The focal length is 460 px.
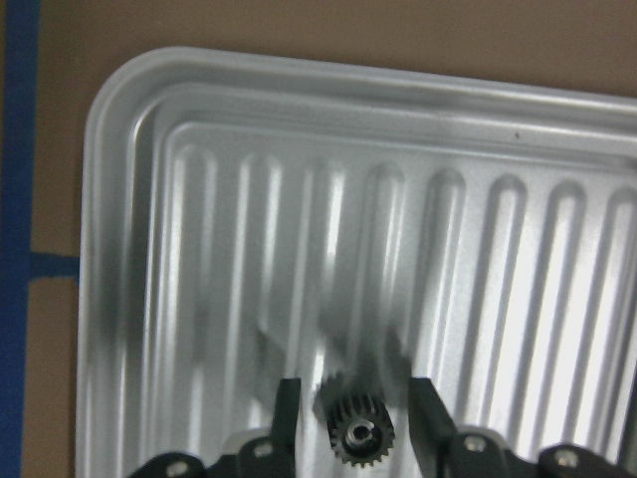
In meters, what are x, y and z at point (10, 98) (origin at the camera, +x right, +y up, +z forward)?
(-0.096, 0.044, 0.142)

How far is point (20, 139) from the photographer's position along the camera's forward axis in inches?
5.68

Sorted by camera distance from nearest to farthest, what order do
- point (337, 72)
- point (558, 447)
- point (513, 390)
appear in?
point (558, 447), point (337, 72), point (513, 390)

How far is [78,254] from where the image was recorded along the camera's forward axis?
150 mm

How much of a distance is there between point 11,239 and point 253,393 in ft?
0.307

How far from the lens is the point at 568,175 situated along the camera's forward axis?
15.2 centimetres

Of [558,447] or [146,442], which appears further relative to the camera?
[146,442]

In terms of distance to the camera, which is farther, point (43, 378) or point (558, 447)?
point (43, 378)

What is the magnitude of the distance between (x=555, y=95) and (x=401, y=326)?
8.8cm

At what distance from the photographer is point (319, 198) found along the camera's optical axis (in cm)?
15.0

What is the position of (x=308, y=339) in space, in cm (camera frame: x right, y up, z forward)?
(-0.4, -3.4, 15.6)

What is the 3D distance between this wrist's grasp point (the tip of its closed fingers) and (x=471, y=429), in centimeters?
4.3

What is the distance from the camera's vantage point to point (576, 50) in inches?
5.81

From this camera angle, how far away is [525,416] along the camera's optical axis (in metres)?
0.163

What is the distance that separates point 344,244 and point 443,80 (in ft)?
0.195

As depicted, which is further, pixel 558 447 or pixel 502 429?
pixel 502 429

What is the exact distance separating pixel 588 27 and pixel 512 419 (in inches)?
5.26

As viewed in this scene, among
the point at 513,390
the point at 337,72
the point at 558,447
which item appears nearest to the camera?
the point at 558,447

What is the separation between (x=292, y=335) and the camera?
15.6 cm

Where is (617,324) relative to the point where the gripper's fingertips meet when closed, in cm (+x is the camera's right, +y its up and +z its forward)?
(9.2, 2.8, 0.0)

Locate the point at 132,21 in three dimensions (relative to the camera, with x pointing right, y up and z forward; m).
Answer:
(-0.057, 0.066, 0.141)

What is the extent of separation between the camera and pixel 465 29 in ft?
0.477

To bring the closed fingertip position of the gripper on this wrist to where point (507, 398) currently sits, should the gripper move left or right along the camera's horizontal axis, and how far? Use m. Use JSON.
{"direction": "right", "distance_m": 0.054}

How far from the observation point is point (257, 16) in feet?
0.466

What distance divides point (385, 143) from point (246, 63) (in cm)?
4.9

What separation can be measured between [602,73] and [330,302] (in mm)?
116
